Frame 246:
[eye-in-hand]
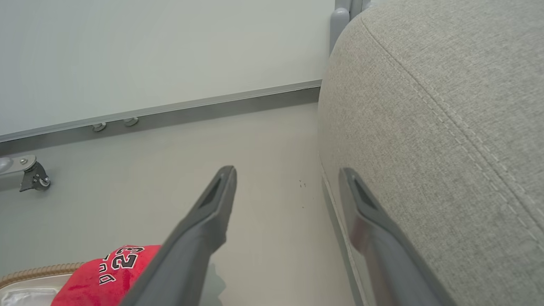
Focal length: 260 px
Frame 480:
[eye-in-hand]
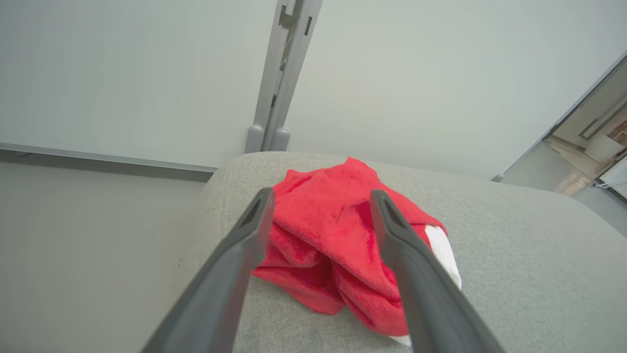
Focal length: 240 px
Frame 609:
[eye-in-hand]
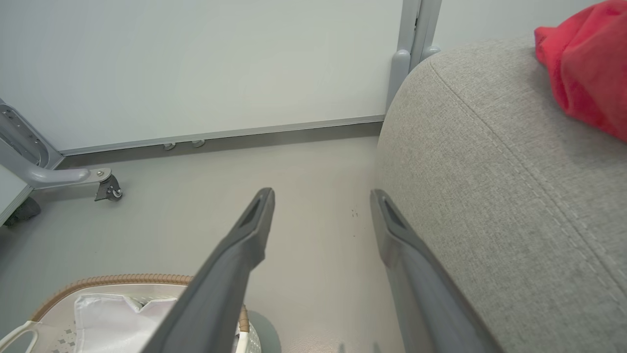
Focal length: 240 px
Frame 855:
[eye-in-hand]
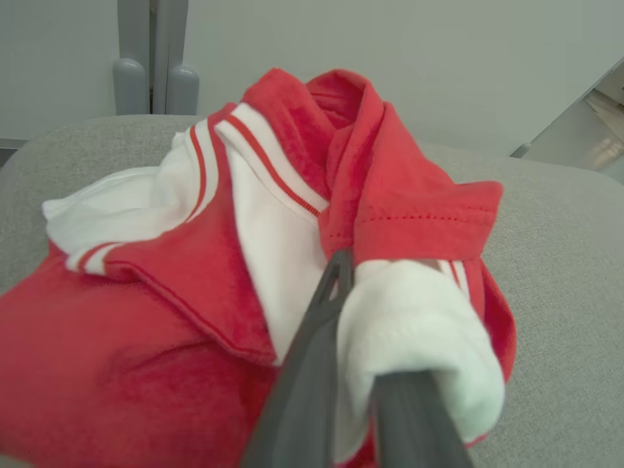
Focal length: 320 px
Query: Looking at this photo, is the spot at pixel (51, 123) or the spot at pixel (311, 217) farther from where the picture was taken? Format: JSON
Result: {"estimate": "spot at pixel (51, 123)"}
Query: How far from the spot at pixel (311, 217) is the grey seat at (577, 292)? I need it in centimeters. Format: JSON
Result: {"estimate_cm": 33.9}
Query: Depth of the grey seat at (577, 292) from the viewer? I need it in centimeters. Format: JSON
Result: {"estimate_cm": 30.9}
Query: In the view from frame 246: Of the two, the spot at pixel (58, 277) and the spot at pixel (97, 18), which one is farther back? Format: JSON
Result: {"estimate": "spot at pixel (97, 18)"}
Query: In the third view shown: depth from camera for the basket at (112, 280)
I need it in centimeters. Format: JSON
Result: {"estimate_cm": 31.3}
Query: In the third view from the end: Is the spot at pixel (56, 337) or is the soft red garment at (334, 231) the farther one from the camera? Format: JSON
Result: {"estimate": "spot at pixel (56, 337)"}
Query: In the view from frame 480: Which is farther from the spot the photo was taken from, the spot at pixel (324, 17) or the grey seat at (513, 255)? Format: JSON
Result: {"estimate": "spot at pixel (324, 17)"}
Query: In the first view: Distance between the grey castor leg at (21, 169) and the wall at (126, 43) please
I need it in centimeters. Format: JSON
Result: {"estimate_cm": 37.2}
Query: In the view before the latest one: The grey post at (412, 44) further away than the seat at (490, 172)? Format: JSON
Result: {"estimate": true}
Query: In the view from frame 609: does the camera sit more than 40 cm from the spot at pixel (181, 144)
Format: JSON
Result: {"estimate": true}
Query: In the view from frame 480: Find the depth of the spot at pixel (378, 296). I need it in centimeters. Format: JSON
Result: {"estimate_cm": 16.2}
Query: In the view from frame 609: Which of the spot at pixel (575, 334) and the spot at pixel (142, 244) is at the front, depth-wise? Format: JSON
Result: {"estimate": "spot at pixel (575, 334)"}
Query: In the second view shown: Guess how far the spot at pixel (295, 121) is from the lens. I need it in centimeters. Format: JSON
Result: {"estimate_cm": 65.3}
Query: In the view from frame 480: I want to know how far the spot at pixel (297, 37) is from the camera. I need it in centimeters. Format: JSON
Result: {"estimate_cm": 51.6}
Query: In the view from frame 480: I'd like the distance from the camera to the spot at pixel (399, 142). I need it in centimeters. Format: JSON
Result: {"estimate_cm": 77.5}
